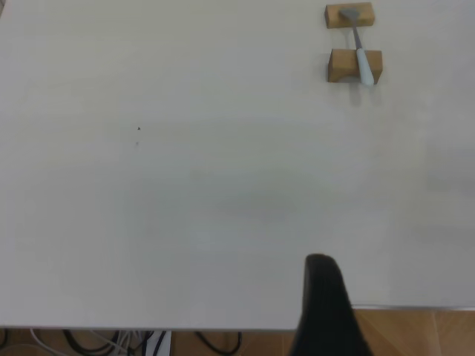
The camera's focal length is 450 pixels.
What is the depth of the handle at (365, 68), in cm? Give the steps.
Real size ≈ 4.6 cm
Opposite edges: (362, 48), (368, 85)
Size in pixels = sqrt((368 - 362)^2 + (85 - 48)^2) = 37 px
Distance = focal length * real size / size in pixels = 450 * 4.6 / 37 = 55.9 cm
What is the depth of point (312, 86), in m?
0.58
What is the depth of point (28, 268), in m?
0.48
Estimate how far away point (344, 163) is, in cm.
52.5
